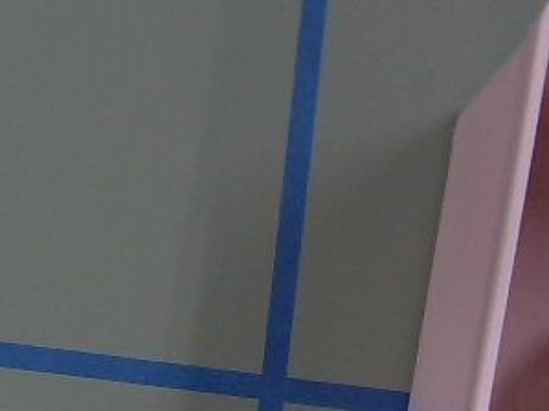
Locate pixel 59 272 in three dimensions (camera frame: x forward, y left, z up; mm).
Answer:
(332, 85, -26)

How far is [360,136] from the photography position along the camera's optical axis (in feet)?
1.15

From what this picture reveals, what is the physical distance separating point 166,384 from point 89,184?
0.09 metres

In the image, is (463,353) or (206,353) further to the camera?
(206,353)

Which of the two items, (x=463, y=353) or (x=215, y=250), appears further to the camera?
(x=215, y=250)

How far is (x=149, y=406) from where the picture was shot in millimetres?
329

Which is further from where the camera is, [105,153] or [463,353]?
[105,153]

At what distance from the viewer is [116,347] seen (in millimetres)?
331

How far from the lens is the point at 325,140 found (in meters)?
0.35

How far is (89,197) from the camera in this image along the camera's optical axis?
0.34 metres

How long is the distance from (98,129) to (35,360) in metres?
0.10

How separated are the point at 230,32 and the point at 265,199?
6.8 centimetres

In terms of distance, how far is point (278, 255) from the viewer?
34.1 cm

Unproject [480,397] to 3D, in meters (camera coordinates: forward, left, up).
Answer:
(0.241, -0.057, -0.053)

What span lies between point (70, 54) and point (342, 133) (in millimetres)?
113

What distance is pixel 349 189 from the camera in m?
0.35

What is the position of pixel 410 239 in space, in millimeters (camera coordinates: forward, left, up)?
(347, -53, -14)

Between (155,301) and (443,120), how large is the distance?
13.5 cm

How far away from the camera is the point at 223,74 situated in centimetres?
34.7

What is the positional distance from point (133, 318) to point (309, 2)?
0.14m

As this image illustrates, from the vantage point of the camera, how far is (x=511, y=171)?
0.25 metres
